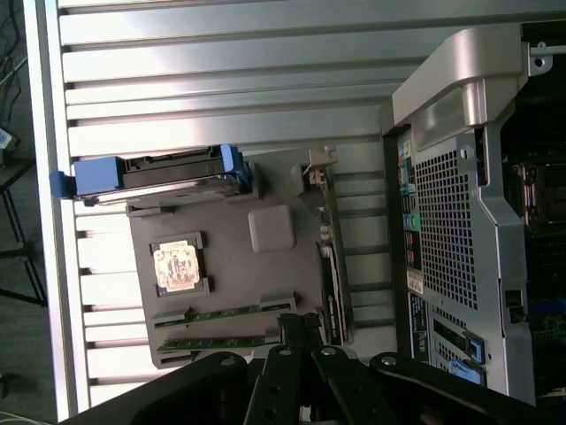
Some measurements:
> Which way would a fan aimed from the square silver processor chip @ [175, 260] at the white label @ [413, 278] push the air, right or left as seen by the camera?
Right.
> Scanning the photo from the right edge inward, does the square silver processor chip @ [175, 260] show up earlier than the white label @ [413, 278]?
No.
